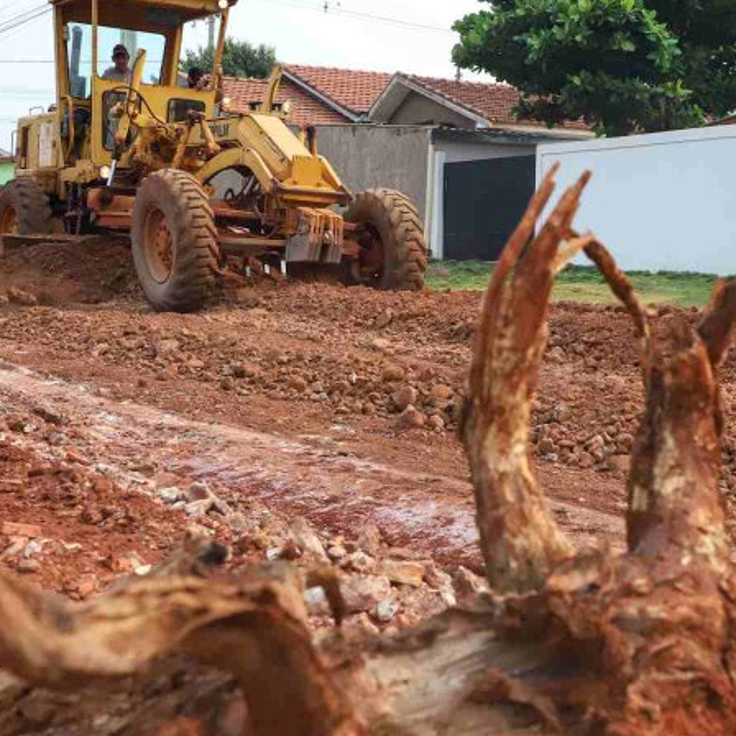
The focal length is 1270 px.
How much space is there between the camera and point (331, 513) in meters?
5.67

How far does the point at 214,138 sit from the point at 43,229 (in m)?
2.89

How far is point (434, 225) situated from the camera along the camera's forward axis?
23799 millimetres

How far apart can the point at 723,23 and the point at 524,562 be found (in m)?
23.6

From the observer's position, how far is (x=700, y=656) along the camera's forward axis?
1.93 m

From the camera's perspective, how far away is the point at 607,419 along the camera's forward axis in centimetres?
726

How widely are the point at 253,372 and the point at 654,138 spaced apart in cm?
1148

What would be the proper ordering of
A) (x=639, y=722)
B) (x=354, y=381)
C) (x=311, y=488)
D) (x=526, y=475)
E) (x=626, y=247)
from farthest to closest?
(x=626, y=247) → (x=354, y=381) → (x=311, y=488) → (x=526, y=475) → (x=639, y=722)

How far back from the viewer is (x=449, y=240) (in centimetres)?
2353

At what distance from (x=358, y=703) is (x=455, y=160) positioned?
79.7ft

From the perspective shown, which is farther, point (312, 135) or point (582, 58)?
point (582, 58)

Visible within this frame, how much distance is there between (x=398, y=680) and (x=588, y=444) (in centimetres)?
521

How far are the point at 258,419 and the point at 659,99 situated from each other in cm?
1774

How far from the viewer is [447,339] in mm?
10549

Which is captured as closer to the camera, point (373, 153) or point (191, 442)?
point (191, 442)

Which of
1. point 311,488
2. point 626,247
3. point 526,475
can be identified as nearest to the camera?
point 526,475

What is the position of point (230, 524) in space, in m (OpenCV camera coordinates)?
(-0.57, 0.65, 5.29)

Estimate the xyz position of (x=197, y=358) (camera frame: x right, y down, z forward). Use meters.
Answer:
(-1.29, -0.07, 9.62)

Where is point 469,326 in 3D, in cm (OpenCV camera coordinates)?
(84, -35, 1062)

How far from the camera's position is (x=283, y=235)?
1283cm

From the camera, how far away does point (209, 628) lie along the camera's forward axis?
4.98 ft

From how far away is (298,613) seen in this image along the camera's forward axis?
160 centimetres

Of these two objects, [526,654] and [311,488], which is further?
[311,488]
